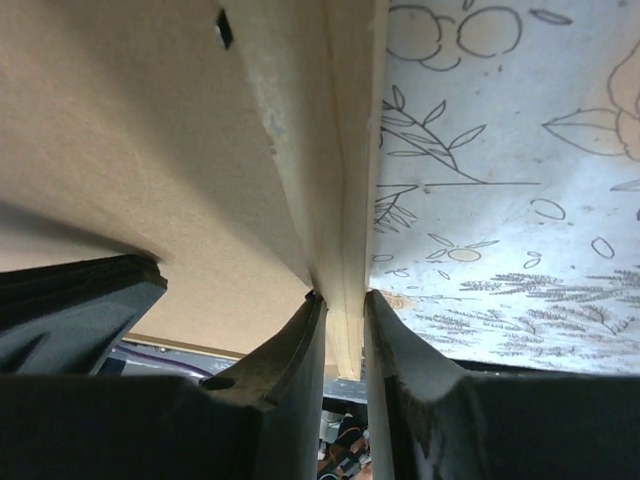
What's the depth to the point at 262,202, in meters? 0.106
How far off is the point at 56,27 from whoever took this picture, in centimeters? 6.5
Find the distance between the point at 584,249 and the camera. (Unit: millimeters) 104
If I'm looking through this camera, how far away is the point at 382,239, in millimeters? 119
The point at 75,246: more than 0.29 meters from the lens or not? nope
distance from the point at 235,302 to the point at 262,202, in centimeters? 10.4
